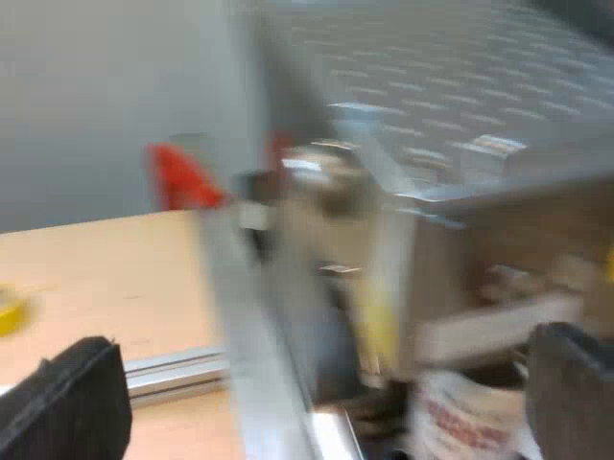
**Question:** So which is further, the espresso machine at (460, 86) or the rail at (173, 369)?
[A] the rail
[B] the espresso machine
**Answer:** A

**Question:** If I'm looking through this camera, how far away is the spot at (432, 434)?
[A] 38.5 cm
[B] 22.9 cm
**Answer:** A

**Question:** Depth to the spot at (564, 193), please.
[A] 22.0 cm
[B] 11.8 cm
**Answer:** A

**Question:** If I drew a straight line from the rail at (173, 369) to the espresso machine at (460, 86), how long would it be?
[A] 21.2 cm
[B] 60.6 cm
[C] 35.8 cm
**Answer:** C

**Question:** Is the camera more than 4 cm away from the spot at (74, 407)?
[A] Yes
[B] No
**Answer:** A

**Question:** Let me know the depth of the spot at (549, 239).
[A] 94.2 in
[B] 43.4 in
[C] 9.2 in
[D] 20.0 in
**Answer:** C

